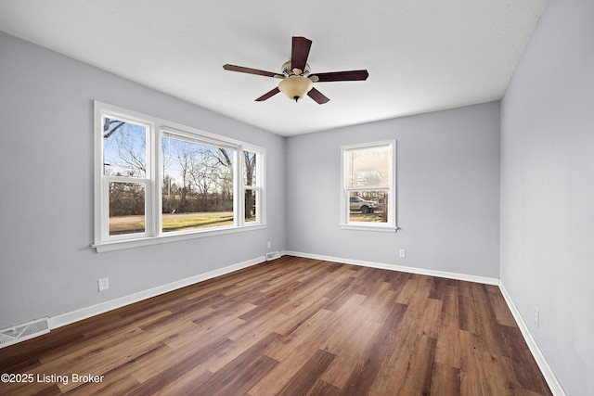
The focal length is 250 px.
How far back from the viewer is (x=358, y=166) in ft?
15.6

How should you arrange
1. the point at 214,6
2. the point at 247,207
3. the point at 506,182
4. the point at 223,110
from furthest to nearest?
the point at 247,207 → the point at 223,110 → the point at 506,182 → the point at 214,6

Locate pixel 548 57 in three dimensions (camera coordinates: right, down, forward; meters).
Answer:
(1.76, -0.99, 1.74)

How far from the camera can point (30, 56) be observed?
7.34 ft

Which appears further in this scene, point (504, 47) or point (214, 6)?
point (504, 47)

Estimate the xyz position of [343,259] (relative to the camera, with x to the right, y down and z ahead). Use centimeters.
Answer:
(91, 119, 480)

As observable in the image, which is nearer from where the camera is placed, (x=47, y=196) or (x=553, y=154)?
(x=553, y=154)

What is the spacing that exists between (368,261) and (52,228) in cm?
432

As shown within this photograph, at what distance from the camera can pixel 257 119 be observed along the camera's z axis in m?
4.32

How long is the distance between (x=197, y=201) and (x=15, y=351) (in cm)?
231

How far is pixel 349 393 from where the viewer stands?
1562 mm

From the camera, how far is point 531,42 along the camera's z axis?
2.10 metres

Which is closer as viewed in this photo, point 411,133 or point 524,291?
point 524,291

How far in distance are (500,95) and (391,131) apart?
149 cm

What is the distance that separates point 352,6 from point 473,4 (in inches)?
34.2

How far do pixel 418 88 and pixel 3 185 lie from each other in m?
4.34

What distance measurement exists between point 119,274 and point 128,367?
133 centimetres

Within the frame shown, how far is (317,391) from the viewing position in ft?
5.18

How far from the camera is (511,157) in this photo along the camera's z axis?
2.79 meters

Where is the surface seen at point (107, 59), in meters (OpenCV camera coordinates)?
(-1.92, -1.40, 2.50)

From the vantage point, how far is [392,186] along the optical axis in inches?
170

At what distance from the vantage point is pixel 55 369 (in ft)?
5.87

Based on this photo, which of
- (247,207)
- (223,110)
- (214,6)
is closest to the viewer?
(214,6)
